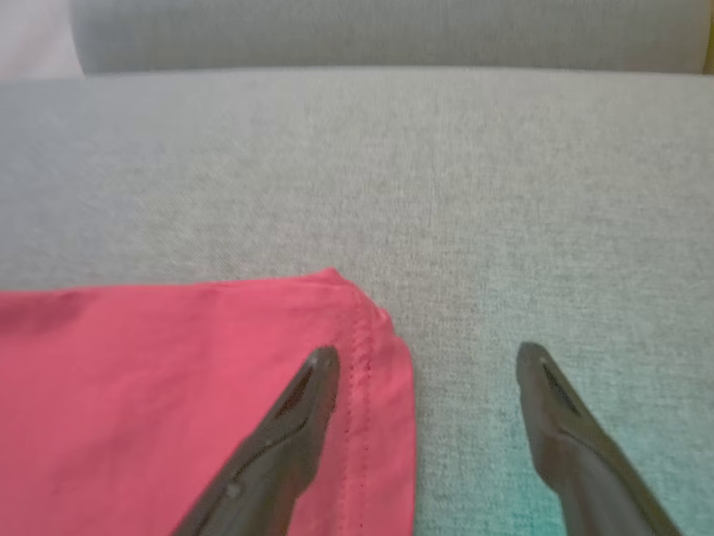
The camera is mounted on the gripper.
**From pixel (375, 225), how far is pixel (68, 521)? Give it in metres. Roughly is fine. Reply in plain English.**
The distance is about 0.12 metres.

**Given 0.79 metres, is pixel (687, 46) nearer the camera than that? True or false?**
true

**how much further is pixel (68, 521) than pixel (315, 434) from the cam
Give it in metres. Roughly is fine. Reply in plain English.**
Pixel (68, 521) is farther by 0.02 metres.

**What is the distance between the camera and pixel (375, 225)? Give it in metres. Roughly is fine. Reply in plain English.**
Depth: 0.16 metres.

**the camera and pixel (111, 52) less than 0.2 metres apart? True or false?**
false

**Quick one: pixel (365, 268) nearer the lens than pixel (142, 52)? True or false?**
true

